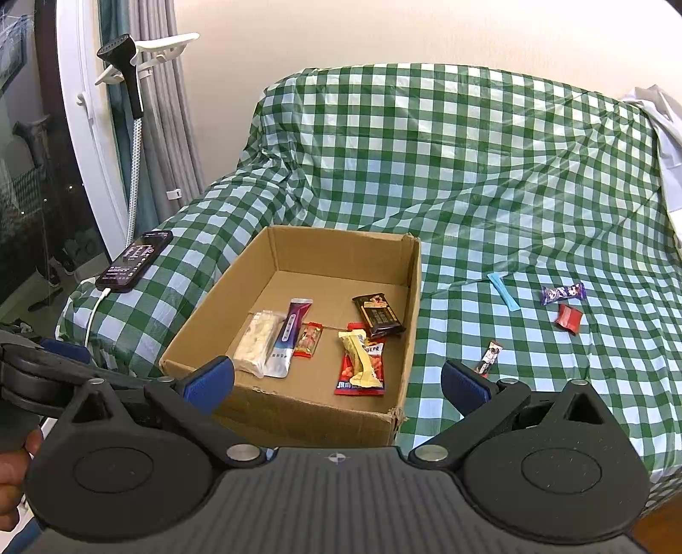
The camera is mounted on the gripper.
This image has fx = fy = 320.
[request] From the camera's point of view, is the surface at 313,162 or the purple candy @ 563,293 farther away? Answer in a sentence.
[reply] Out of the purple candy @ 563,293 and the surface at 313,162, the one further from the camera is the surface at 313,162.
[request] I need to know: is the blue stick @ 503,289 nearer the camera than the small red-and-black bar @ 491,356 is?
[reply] No.
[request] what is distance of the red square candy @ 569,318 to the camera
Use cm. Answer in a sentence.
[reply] The range from the camera to the red square candy @ 569,318 is 46.7 centimetres.
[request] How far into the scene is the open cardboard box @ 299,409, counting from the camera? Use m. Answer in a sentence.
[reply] Looking through the camera, the open cardboard box @ 299,409 is about 0.281 metres away.
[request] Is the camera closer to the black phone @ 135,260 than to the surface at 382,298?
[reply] Yes.
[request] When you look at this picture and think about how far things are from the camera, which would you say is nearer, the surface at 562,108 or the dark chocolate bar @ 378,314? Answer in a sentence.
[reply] Between the surface at 562,108 and the dark chocolate bar @ 378,314, the one more in the foreground is the dark chocolate bar @ 378,314.
